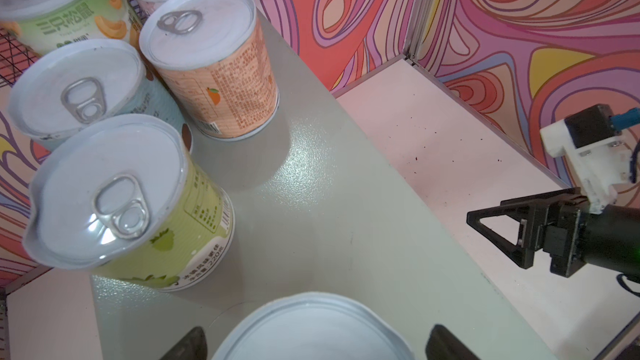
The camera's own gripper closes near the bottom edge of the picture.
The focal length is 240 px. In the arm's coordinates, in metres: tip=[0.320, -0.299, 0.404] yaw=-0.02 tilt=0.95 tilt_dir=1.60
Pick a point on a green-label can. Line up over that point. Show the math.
Green-label can: pixel (174, 231)
Spot straight below the gripper: (318, 343)
Error right in the image ≈ -0.064 m
Error up in the image ≈ 0.044 m
Image right, in the arm's axes = (cos(yaw), sin(yaw)) = (cos(-0.02), sin(-0.02)) = (1.000, -0.020)
Image up, in the arm's axes = (-sin(yaw), cos(yaw)) = (0.020, 1.000)
Move = error right × image right + error up × image up = -0.064 × (1.000, -0.020) + 0.044 × (0.020, 1.000) = (-0.063, 0.045) m
Goal = tip + move = (0.320, -0.299) + (-0.063, 0.045) = (0.257, -0.254) m
Length of the move = √((-0.063)² + 0.045²) = 0.077 m
Lined up before the move (within 0.02 m)? 0.077 ≥ 0.02, so no
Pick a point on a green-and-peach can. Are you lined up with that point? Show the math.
Green-and-peach can: pixel (56, 27)
Spot straight below the gripper: (318, 343)
Error right in the image ≈ -0.154 m
Error up in the image ≈ 0.161 m
Image right, in the arm's axes = (cos(yaw), sin(yaw)) = (cos(-0.02), sin(-0.02)) = (1.000, -0.020)
Image up, in the arm's axes = (-sin(yaw), cos(yaw)) = (0.020, 1.000)
Move = error right × image right + error up × image up = -0.154 × (1.000, -0.020) + 0.161 × (0.020, 1.000) = (-0.151, 0.164) m
Goal = tip + move = (0.320, -0.299) + (-0.151, 0.164) = (0.169, -0.135) m
Length of the move = √((-0.151)² + 0.164²) = 0.223 m
Lined up (within 0.02 m)? 0.223 ≥ 0.02, so no
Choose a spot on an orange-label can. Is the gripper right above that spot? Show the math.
Orange-label can: pixel (227, 75)
Spot straight below the gripper: (318, 343)
Error right in the image ≈ -0.052 m
Error up in the image ≈ 0.137 m
Image right, in the arm's axes = (cos(yaw), sin(yaw)) = (cos(-0.02), sin(-0.02)) = (1.000, -0.020)
Image up, in the arm's axes = (-sin(yaw), cos(yaw)) = (0.020, 1.000)
Move = error right × image right + error up × image up = -0.052 × (1.000, -0.020) + 0.137 × (0.020, 1.000) = (-0.049, 0.138) m
Goal = tip + move = (0.320, -0.299) + (-0.049, 0.138) = (0.271, -0.161) m
Length of the move = √((-0.049)² + 0.138²) = 0.146 m
Lined up (within 0.02 m)? 0.146 ≥ 0.02, so no
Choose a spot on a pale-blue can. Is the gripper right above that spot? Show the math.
Pale-blue can: pixel (86, 98)
Spot straight below the gripper: (318, 343)
Error right in the image ≈ -0.127 m
Error up in the image ≈ 0.116 m
Image right, in the arm's axes = (cos(yaw), sin(yaw)) = (cos(-0.02), sin(-0.02)) = (1.000, -0.020)
Image up, in the arm's axes = (-sin(yaw), cos(yaw)) = (0.020, 1.000)
Move = error right × image right + error up × image up = -0.127 × (1.000, -0.020) + 0.116 × (0.020, 1.000) = (-0.125, 0.119) m
Goal = tip + move = (0.320, -0.299) + (-0.125, 0.119) = (0.195, -0.180) m
Length of the move = √((-0.125)² + 0.119²) = 0.173 m
Lined up (within 0.02 m)? 0.173 ≥ 0.02, so no
